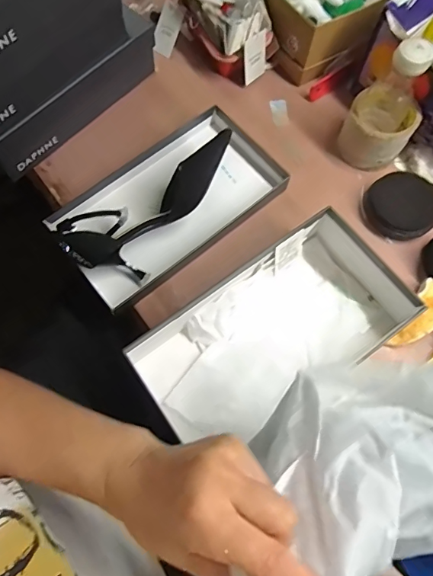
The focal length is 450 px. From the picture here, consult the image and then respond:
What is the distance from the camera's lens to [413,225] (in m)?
0.625

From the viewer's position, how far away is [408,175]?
24.87 inches

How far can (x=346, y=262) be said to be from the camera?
60.1 cm

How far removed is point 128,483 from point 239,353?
0.298m

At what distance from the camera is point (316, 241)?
610mm

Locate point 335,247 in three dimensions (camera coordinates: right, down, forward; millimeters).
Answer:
(154, -55, 605)

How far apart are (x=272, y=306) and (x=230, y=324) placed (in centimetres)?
5.9

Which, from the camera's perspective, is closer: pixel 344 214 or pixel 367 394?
pixel 367 394

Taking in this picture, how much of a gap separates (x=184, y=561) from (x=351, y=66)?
69.5 cm

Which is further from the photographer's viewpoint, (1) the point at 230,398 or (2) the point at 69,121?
(2) the point at 69,121

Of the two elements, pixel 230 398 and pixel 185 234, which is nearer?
pixel 230 398

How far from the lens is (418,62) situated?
1.654ft

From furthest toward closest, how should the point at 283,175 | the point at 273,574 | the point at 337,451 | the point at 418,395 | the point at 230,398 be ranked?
the point at 283,175, the point at 230,398, the point at 418,395, the point at 337,451, the point at 273,574

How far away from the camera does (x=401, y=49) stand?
0.506 m

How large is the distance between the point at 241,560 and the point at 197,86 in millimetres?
670

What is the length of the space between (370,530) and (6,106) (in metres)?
0.557

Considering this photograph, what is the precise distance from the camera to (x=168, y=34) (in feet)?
2.303

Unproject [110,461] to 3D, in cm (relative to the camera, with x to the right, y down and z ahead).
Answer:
(-6.8, 11.0, 29.7)

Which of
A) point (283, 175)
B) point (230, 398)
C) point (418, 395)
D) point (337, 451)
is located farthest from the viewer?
point (283, 175)

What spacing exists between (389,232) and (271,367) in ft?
0.816

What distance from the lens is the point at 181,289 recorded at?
0.622 metres

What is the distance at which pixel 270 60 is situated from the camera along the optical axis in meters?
0.722

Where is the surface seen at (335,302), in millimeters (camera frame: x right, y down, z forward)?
(148, 16, 588)
